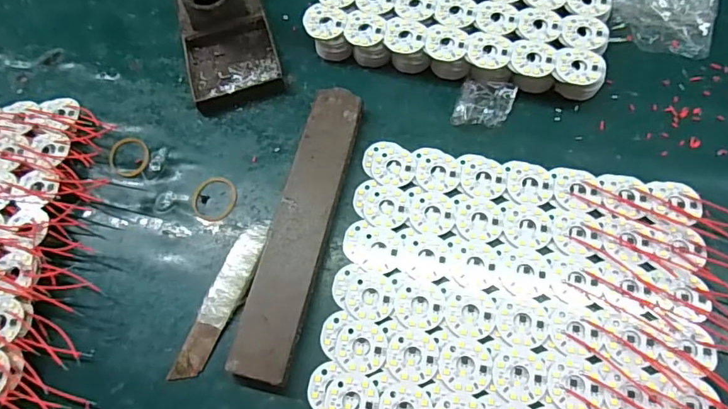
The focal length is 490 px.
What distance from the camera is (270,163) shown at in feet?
1.169

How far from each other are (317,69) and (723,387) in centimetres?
33.3

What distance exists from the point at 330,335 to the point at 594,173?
20.4 centimetres

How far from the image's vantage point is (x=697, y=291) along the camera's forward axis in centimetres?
29.5

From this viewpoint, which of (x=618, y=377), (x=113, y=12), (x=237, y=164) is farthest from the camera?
(x=113, y=12)

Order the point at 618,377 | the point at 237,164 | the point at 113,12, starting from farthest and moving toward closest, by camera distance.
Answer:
the point at 113,12
the point at 237,164
the point at 618,377

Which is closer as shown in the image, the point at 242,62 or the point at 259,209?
the point at 259,209

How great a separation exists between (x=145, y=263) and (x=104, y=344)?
2.17 inches

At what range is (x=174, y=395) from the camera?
0.969 ft

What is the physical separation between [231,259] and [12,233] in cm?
14.8

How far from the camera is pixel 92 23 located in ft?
1.386

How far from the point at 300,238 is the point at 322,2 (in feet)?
0.623

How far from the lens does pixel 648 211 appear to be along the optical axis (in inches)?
12.51

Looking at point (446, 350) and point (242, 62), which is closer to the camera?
point (446, 350)

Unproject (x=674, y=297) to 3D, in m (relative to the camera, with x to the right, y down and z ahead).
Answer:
(0.186, 0.056, 0.294)

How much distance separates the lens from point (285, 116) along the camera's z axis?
37.0 centimetres

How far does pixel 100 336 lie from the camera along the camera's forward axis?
12.42 inches

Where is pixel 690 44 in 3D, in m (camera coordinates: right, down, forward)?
(0.240, -0.118, 0.362)

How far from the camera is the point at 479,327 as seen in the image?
29.6 cm

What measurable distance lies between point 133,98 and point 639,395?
1.312 feet

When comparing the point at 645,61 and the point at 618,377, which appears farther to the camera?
the point at 645,61

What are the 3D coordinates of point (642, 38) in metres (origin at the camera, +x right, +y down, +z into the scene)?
(0.211, -0.126, 0.373)

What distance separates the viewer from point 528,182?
33.2cm
